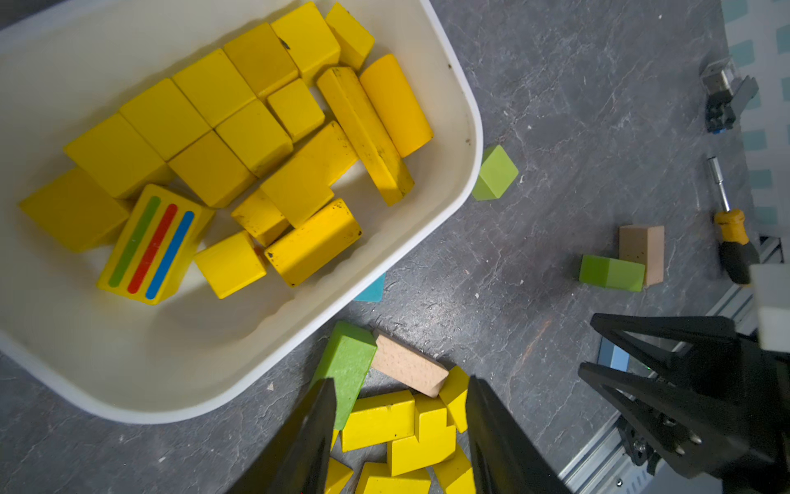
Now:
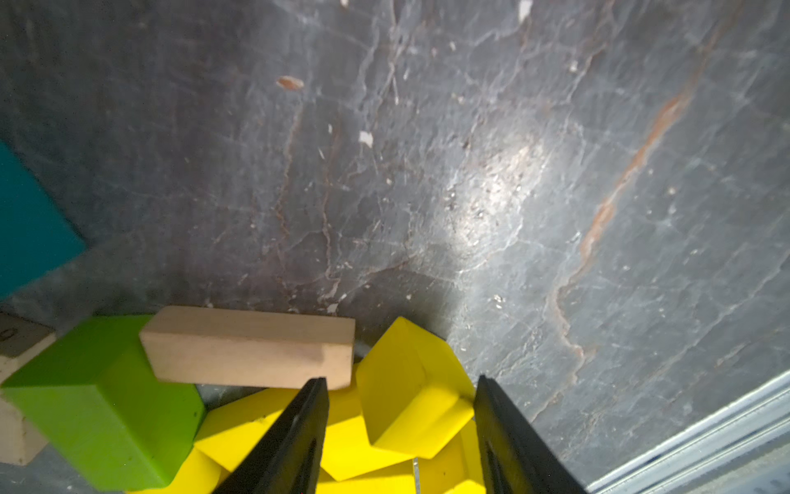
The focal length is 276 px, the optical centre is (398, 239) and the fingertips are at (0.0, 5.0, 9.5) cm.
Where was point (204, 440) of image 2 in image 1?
[354, 413]
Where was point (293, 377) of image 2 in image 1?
[421, 381]
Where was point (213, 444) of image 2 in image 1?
[354, 418]
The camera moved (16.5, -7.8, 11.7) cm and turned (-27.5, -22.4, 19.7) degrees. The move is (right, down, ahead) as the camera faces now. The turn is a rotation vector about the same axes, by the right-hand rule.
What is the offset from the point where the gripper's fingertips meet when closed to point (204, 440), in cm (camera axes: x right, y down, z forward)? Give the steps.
In image 1: (354, 413)
Lens distortion: small
Corrected for the turn = (354, 413) rotated by (27.5, 22.4, -19.7) degrees = (496, 253)
Parallax in x = 496 - 204 = 292 px
Pixels from centre = 496 - 398 = 98 px
Depth = (focal length × move right - pixels from centre × move ahead) / parallax = (276 × 16.5 - 98 × 11.7) / 292 = (4554 - 1146.6) / 292 = 3407.4 / 292 = 11.7 cm
Right of the camera ≈ -8.3 cm
Down from the camera ≈ 8.0 cm
From the fingertips = (right, down, depth) - fingertips = (-8.3, 8.0, 11.7) - (0.0, 5.0, 9.5) = (-8.3, 3.0, 2.2) cm
Between the fingers? no
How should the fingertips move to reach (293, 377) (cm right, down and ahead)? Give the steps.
In image 1: (421, 381)
Lens distortion: small
Corrected for the turn = (421, 381) rotated by (27.5, 22.4, -19.7) degrees = (557, 212)
Parallax in x = 557 - 293 = 264 px
Pixels from centre = 557 - 398 = 159 px
Depth = (focal length × move right - pixels from centre × move ahead) / parallax = (276 × 16.5 - 159 × 11.7) / 264 = (4554 - 1860.3) / 264 = 2693.7 / 264 = 10.2 cm
Right of the camera ≈ -3.9 cm
Down from the camera ≈ 4.8 cm
From the fingertips = (right, down, depth) - fingertips = (-3.9, 4.8, 10.2) - (0.0, 5.0, 9.5) = (-3.9, -0.2, 0.7) cm
Between the fingers? maybe
